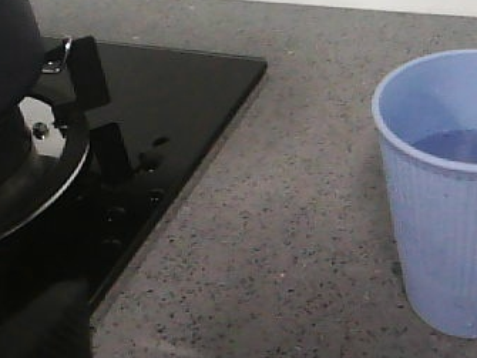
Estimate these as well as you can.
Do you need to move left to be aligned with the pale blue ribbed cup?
no
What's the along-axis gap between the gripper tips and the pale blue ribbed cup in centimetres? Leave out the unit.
12.8
